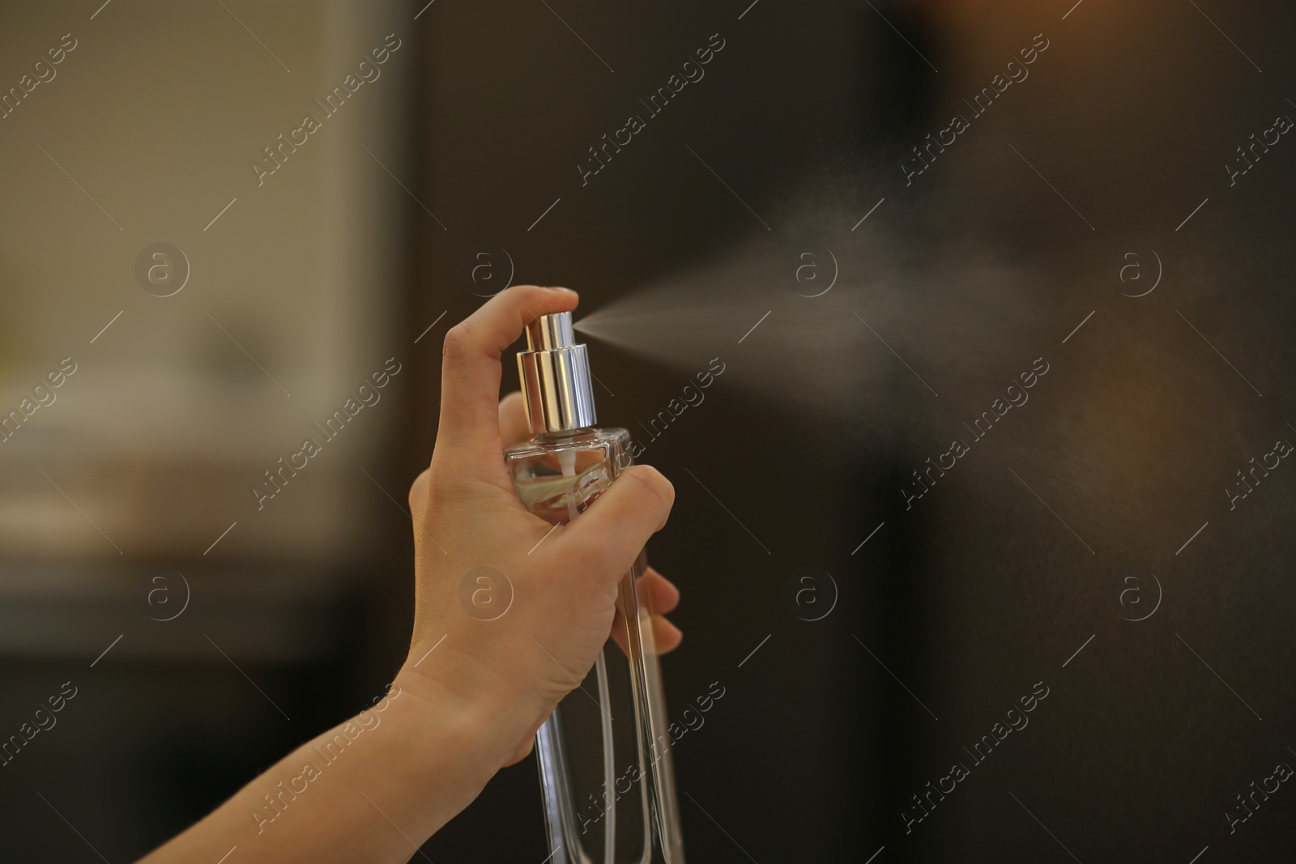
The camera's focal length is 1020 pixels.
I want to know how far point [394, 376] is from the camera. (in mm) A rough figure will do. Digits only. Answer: 350
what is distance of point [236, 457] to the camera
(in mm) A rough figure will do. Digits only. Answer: 355
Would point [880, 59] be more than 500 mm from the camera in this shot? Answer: Nope.
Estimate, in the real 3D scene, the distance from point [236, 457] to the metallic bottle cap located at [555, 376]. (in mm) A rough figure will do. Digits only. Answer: 147
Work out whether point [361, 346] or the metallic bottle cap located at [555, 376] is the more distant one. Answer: point [361, 346]
